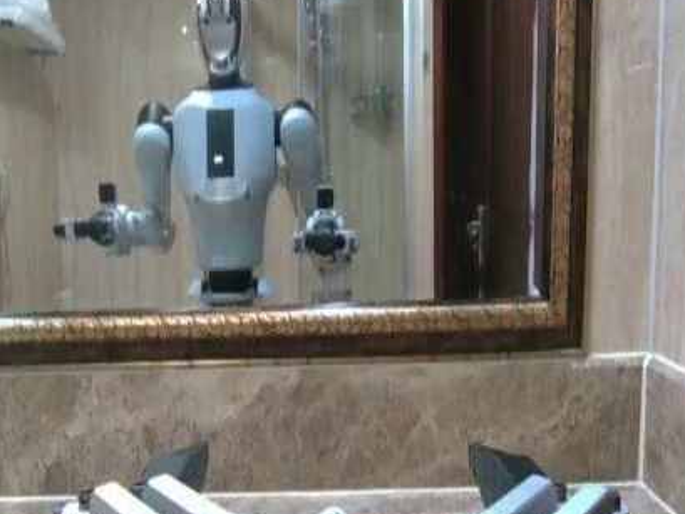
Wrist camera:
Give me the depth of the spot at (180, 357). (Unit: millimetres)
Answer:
Approx. 667 millimetres
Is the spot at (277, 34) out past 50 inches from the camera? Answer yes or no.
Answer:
Yes
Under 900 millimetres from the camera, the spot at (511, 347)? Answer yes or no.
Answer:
Yes
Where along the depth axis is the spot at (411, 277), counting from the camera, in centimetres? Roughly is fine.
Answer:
Approx. 234 centimetres
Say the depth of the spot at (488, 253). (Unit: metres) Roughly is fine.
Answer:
Approx. 1.73 metres
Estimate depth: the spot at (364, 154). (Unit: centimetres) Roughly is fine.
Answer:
Approx. 323 centimetres
